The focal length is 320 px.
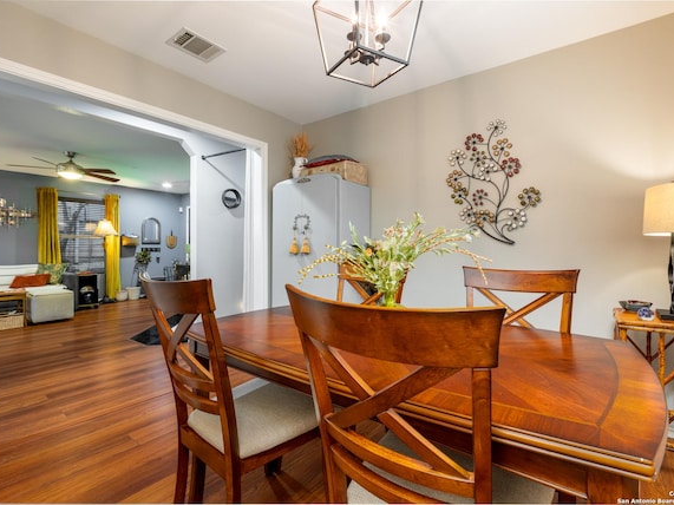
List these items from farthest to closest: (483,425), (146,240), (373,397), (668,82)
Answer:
(146,240)
(668,82)
(373,397)
(483,425)

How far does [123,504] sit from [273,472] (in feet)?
2.11

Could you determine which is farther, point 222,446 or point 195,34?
point 195,34

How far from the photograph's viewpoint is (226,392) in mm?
1018

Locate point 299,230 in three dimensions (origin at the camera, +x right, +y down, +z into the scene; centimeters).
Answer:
(-36, -21, 311)

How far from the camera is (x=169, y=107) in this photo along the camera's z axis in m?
2.58

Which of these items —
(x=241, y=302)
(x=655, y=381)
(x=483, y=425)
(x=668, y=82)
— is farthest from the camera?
(x=241, y=302)

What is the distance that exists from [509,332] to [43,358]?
430 cm

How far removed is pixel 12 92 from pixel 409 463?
155 inches

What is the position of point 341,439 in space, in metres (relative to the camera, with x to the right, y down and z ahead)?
(0.01, 0.42, 0.73)

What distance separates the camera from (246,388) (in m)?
1.48

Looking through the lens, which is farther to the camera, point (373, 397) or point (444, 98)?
point (444, 98)

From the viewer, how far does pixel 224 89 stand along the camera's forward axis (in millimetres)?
2918

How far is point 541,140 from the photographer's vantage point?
92.1 inches

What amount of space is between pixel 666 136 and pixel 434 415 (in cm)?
243

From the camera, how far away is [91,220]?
23.3ft

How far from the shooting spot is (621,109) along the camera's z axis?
207 cm

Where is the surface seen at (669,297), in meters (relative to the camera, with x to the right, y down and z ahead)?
(2.01, 0.27, 1.92)

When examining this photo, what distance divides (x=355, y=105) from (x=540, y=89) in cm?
161

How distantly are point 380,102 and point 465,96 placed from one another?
824mm

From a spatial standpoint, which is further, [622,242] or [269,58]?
[269,58]

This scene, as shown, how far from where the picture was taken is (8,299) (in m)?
4.69

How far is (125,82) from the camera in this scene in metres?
2.34
